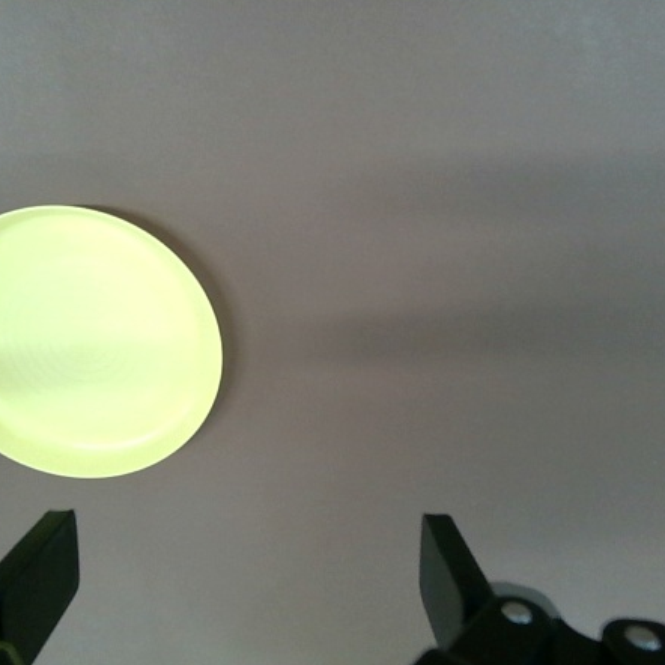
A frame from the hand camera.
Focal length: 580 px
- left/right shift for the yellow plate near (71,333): 13.1 cm to the left
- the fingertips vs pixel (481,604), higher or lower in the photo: higher
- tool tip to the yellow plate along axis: 21.7 cm
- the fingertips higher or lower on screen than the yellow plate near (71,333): lower
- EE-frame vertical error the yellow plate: 2.4 cm up
